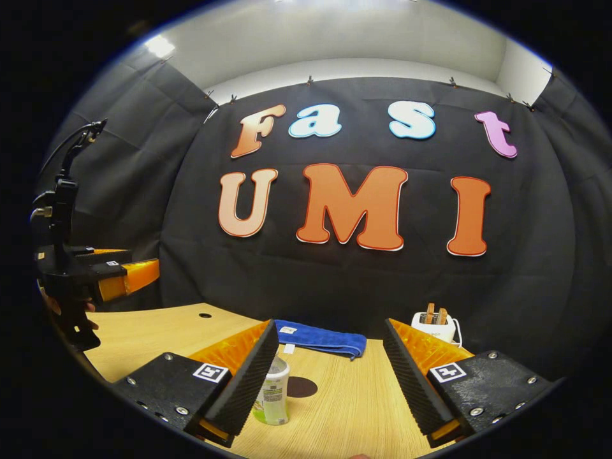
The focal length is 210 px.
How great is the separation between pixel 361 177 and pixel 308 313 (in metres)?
0.50

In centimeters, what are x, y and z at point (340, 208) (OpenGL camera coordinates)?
(9.8, 6.8, -58.1)

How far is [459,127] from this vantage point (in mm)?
492

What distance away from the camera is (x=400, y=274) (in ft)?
1.65

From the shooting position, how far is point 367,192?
55.9cm

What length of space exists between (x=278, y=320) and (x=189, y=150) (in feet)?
3.55

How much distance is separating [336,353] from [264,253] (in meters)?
0.41

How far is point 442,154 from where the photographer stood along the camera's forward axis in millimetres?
501

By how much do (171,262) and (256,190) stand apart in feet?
1.88

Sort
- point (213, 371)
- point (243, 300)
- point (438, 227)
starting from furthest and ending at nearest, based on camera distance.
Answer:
1. point (243, 300)
2. point (438, 227)
3. point (213, 371)

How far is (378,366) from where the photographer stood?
36.8 cm

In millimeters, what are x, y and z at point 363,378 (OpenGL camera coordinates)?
(114, -370, -319)

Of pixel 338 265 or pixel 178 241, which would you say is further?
pixel 178 241

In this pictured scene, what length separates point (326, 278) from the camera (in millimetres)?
576

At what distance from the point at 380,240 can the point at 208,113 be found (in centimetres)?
131.9

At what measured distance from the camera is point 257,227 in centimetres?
68.3

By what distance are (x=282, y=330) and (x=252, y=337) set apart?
51.9 cm

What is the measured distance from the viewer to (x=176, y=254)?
0.80m

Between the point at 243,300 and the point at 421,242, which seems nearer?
the point at 421,242

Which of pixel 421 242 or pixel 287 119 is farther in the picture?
pixel 287 119

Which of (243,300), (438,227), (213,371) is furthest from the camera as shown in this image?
(243,300)

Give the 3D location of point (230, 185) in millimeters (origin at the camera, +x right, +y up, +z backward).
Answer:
(-306, 201, -766)

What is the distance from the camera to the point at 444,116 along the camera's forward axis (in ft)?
1.70
